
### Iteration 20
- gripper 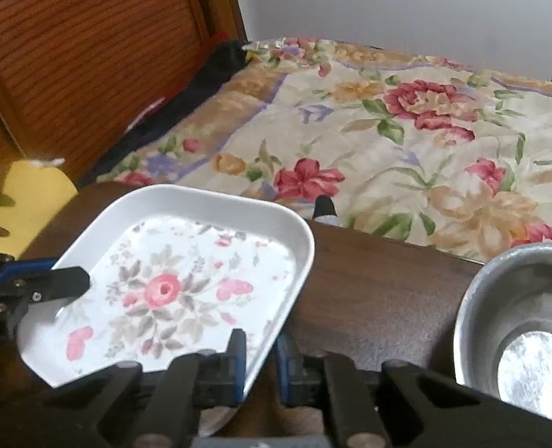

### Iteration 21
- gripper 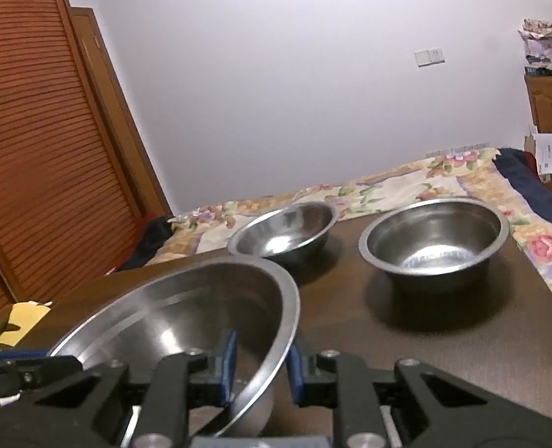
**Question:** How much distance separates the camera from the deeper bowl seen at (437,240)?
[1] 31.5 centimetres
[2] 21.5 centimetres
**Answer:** 1

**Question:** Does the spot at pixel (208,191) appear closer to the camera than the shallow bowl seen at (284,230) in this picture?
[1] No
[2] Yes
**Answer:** 1

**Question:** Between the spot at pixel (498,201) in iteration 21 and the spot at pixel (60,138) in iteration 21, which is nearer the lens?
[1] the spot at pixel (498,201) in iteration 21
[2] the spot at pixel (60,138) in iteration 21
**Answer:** 1

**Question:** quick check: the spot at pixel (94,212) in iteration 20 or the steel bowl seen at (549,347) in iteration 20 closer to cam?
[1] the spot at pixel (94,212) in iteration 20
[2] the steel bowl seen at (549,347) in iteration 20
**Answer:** 2

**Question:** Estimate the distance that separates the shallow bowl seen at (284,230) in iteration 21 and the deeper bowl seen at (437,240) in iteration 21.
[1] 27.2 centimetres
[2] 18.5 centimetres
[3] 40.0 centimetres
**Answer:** 2

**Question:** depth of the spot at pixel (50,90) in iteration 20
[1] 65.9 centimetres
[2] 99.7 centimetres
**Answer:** 1

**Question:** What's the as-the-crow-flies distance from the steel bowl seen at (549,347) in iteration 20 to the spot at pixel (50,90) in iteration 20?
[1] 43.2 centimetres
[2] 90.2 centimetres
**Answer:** 2

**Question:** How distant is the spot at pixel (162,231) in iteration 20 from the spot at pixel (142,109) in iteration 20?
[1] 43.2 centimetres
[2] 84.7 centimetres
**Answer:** 2

